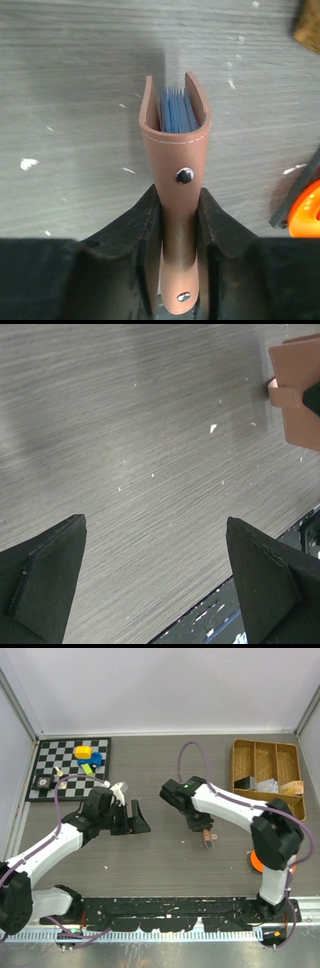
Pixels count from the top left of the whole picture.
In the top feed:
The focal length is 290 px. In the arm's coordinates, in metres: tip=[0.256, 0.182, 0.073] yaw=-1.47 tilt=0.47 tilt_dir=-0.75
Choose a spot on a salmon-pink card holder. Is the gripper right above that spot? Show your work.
Salmon-pink card holder: at (177, 157)
Where the gripper would land: (146, 135)
Offset right in the image ~ -0.011 m (measured in the arm's xy plane; from this camera angle, the point appears right of the landing spot)
Offset up in the image ~ 0.041 m (measured in the arm's xy plane; from this camera angle, the point appears below the landing spot)
Image right, in the arm's axes = (cos(yaw), sin(yaw)) = (cos(-1.47), sin(-1.47)) = (0.101, -0.995)
Image up, in the arm's axes = (-sin(yaw), cos(yaw)) = (0.995, 0.101)
Move = offset right * image right + offset up * image up = -0.011 * (0.101, -0.995) + 0.041 * (0.995, 0.101) = (0.040, 0.015) m
Goal = tip + move = (0.256, 0.182) + (0.040, 0.015) = (0.296, 0.197) m
Length of the move = sqrt(0.040**2 + 0.015**2) = 0.043 m
Lined up (within 0.02 m)? 0.043 >= 0.02, so no
